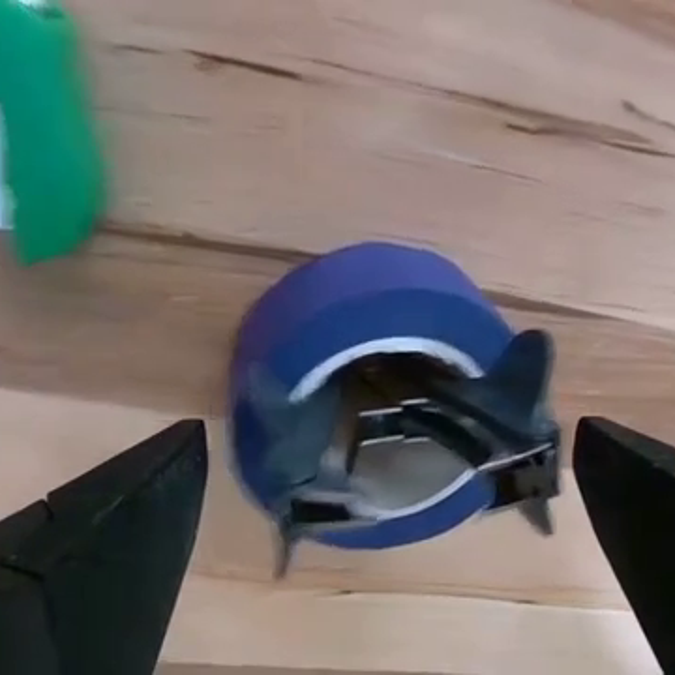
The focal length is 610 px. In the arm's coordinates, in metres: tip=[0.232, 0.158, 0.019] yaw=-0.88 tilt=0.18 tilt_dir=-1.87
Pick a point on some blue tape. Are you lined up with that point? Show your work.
Blue tape: at (370, 383)
Where the gripper would land: (396, 408)
Gap right in the picture ≈ -0.004 m
Gap up in the picture ≈ 0.002 m
Picture right, in the arm's axes = (cos(yaw), sin(yaw)) = (cos(-0.88), sin(-0.88)) = (0.637, -0.771)
Picture up, in the arm's axes = (-sin(yaw), cos(yaw)) = (0.771, 0.637)
Move = gap right · picture right + gap up · picture up = -0.004 · (0.637, -0.771) + 0.002 · (0.771, 0.637) = (-0.001, 0.004) m
New position = tip + move = (0.232, 0.158) + (-0.001, 0.004) = (0.231, 0.162) m
Distance to move = √((-0.001)² + 0.004²) = 0.004 m
Lined up (within 0.02 m)? 0.004 < 0.02, so yes
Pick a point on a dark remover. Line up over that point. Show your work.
Dark remover: at (454, 441)
Where the gripper would land: (396, 408)
Gap right in the picture ≈ 0.011 m
Gap up in the picture ≈ -0.005 m
Picture right, in the arm's axes = (cos(yaw), sin(yaw)) = (cos(-0.88), sin(-0.88)) = (0.637, -0.771)
Picture up, in the arm's axes = (-sin(yaw), cos(yaw)) = (0.771, 0.637)
Move = gap right · picture right + gap up · picture up = 0.011 · (0.637, -0.771) + (-0.005) · (0.771, 0.637) = (0.003, -0.012) m
New position = tip + move = (0.232, 0.158) + (0.003, -0.012) = (0.235, 0.146) m
Distance to move = √(0.003² + (-0.012)²) = 0.012 m
Lined up to begin with (within 0.02 m)? 0.012 < 0.02, so yes
